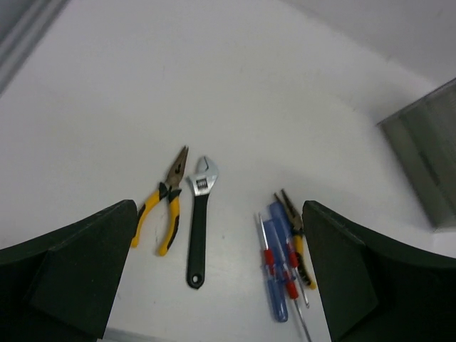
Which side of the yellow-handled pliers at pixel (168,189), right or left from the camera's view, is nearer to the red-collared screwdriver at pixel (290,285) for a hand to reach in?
right
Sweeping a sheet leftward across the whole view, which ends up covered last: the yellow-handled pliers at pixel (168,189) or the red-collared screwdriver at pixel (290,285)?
the yellow-handled pliers
